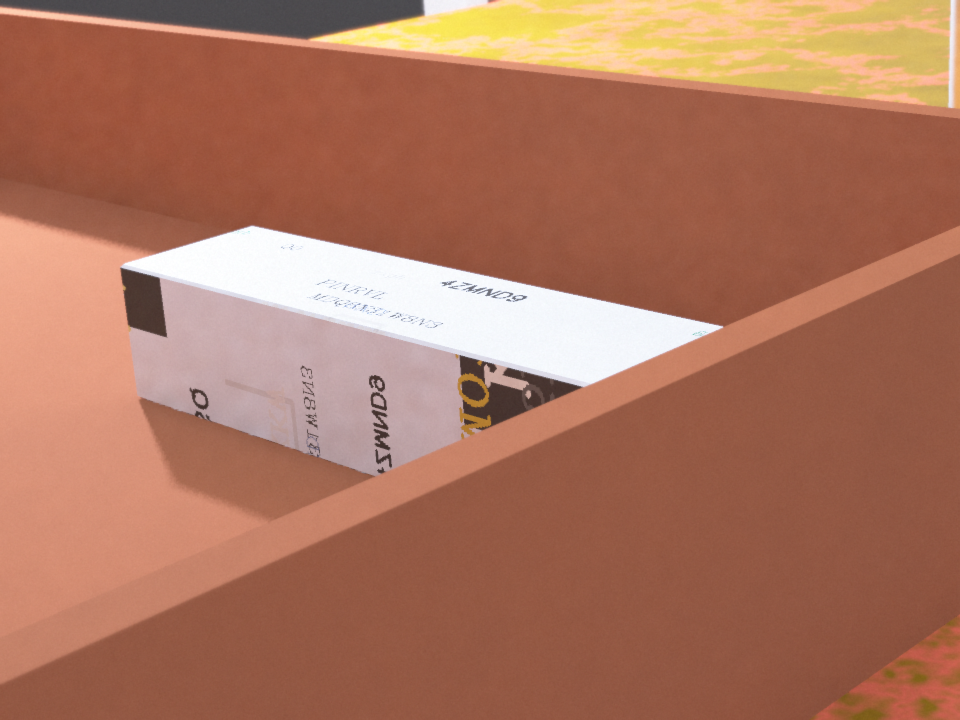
camera to point (x=492, y=317) distance pls
Roughly is fine. Reply in plain English.
I'd estimate 42 cm.
Point (x=449, y=256) and point (x=277, y=665): which of them is farther from the lens? Reply in plain English.
Looks like point (x=449, y=256).
What's the camera's distance to point (x=898, y=383)? Roughly is fine. Reply in plain English.
32 cm or so.
Which of these two is further from the camera: point (x=8, y=80), point (x=427, y=252)? Reply in plain English.
That would be point (x=8, y=80).
Say how far point (x=427, y=252) is from point (x=492, y=317). Roughly is fine. Reply in plain English.
Just about 17 cm.
Tell me how far into the scene point (x=718, y=362) sits, measured from the camera. Roughly is fine. Reply in plain English.
Point (x=718, y=362) sits about 28 cm away.
I want to know how far point (x=898, y=383) is from point (x=8, y=80). Roughly is fine. Reply in plain English.
52 cm
